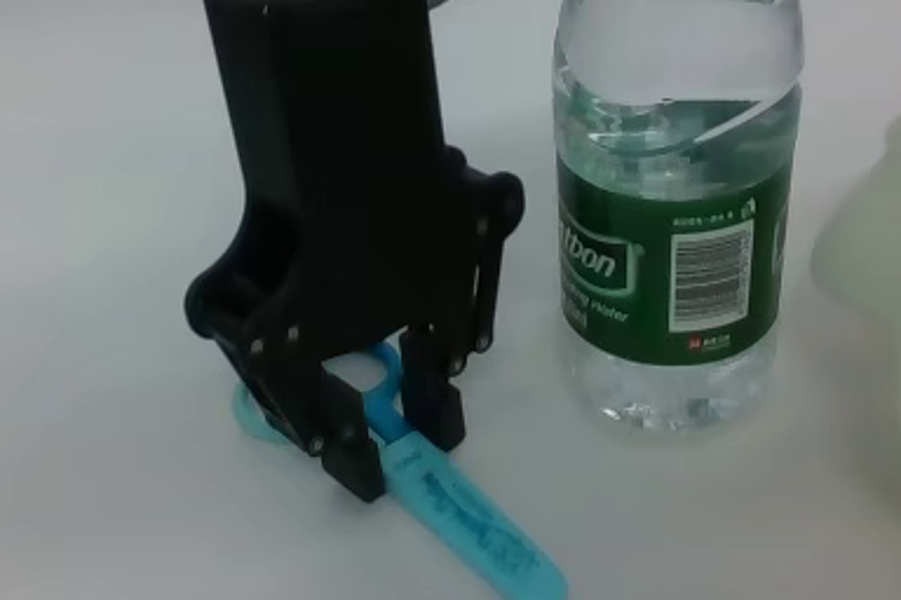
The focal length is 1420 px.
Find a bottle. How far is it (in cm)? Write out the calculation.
Location: (679, 38)
Edges: (559, 148), (794, 148)
Span in the image = 794 − 559 = 235 px
Real span ≈ 5.6 cm
Distance from the camera = focal length × real span ÷ span in the image = 1420 × 5.6 ÷ 235 = 33.8 cm
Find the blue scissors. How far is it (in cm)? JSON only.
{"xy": [423, 479], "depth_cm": 37.7}
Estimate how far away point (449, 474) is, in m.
0.38
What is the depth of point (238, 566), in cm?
37.0
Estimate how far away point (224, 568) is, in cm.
37.0
